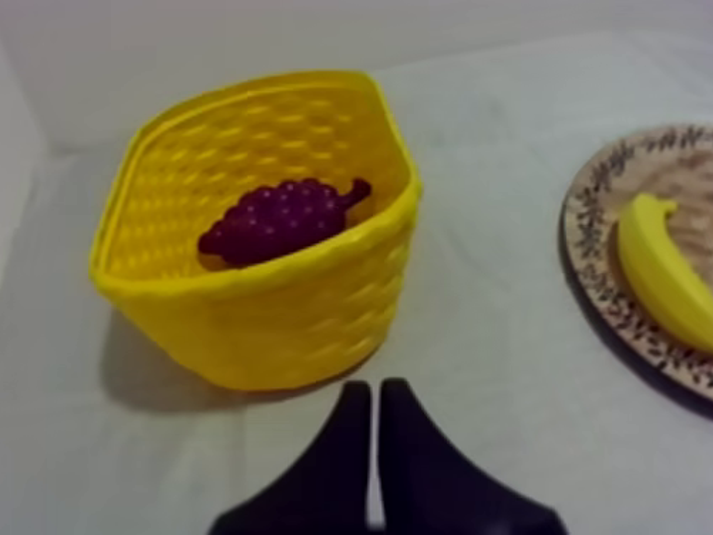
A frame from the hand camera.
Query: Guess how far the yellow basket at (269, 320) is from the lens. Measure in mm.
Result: 278 millimetres or so.
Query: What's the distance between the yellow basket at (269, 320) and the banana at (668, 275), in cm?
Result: It's about 23.5 centimetres.
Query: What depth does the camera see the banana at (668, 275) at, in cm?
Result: Roughly 29.6 centimetres.
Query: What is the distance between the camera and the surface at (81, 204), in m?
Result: Close to 0.565 metres.
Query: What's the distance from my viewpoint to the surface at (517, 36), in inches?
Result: The surface at (517, 36) sits about 25.6 inches away.
